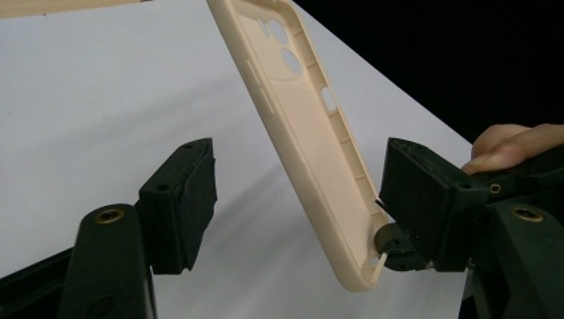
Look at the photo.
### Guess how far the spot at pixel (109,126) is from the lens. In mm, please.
It's about 247 millimetres away.

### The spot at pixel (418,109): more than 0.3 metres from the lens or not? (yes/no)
Yes.

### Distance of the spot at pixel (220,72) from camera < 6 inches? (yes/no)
No.

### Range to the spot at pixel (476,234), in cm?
Depth: 7.4 centimetres.

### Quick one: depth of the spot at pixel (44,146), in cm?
Somewhere near 21.6 centimetres.

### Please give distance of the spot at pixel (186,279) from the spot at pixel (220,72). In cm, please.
approx 23.6 centimetres

